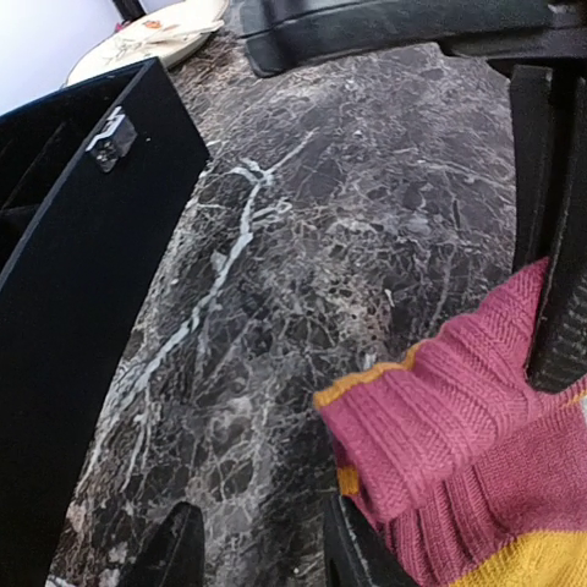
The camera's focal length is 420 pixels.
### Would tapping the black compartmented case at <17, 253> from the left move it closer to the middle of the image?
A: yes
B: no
A

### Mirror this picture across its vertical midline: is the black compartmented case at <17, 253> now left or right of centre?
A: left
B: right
B

